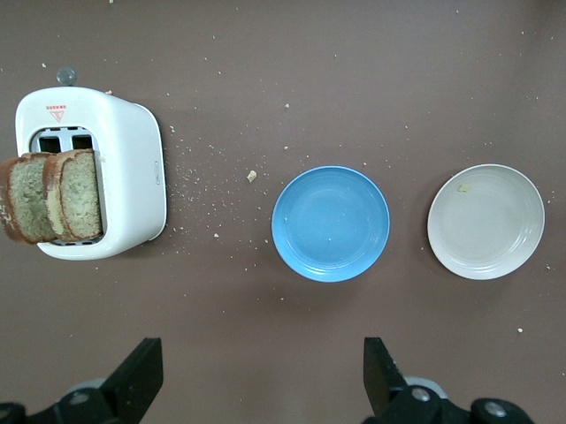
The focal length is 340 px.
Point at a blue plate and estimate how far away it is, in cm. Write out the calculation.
Position in the image: (331, 212)
Edges: (289, 265), (371, 183)
Size in pixels = √((371 - 289)² + (265 - 183)²) = 116 px
Real size ≈ 19.5 cm
Distance = focal length · real size / size in pixels = 340 · 19.5 / 116 = 57.2 cm
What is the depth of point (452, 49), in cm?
55.4
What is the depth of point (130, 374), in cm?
11.9
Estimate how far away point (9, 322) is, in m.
0.627
